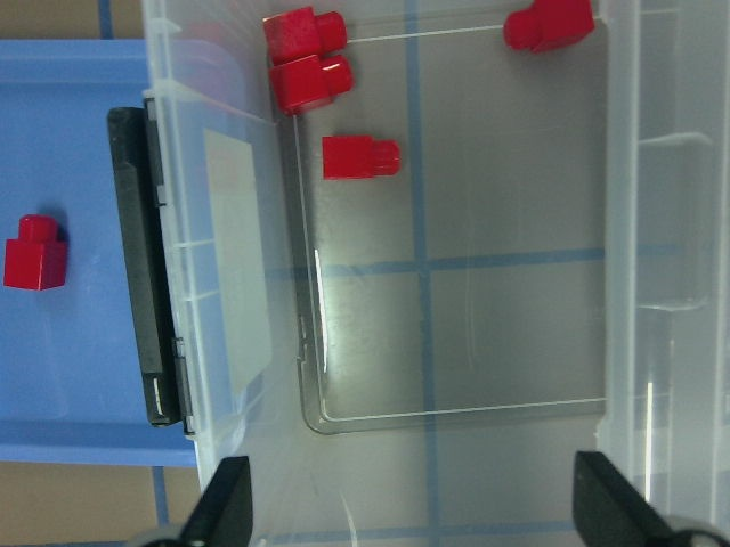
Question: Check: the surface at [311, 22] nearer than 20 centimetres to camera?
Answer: No.

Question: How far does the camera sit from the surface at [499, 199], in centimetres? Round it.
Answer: Close to 42 centimetres.

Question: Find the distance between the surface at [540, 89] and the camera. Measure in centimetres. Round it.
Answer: 41 centimetres.

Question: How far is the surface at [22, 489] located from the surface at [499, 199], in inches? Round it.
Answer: Approximately 19 inches.

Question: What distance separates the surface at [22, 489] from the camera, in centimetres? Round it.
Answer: The depth is 47 centimetres.

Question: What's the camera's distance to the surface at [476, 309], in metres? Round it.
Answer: 0.44 metres.

